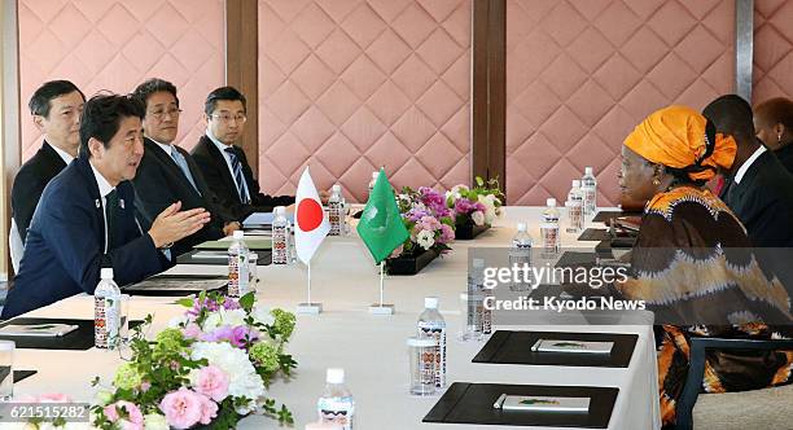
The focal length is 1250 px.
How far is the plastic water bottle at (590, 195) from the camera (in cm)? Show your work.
Opposite edges: (588, 166), (588, 218)
True size ≈ 28.8 cm
Size in pixels = 218 - 166 = 52 px
Distance = focal length · true size / size in pixels = 1250 · 28.8 / 52 = 692.3 cm
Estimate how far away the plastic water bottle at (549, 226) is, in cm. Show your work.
Opposite edges: (550, 198), (550, 254)
True size ≈ 23.4 cm
Size in pixels = 254 - 198 = 56 px
Distance = focal length · true size / size in pixels = 1250 · 23.4 / 56 = 522.3 cm
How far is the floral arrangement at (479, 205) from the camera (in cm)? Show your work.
Opposite edges: (445, 198), (505, 198)
True size ≈ 27.2 cm
Size in pixels = 505 - 445 = 60 px
Distance = focal length · true size / size in pixels = 1250 · 27.2 / 60 = 566.7 cm
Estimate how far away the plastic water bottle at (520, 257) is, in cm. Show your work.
Opposite edges: (522, 222), (518, 291)
True size ≈ 26.0 cm
Size in pixels = √((522 - 518)² + (291 - 222)²) = 69 px
Distance = focal length · true size / size in pixels = 1250 · 26.0 / 69 = 471.0 cm
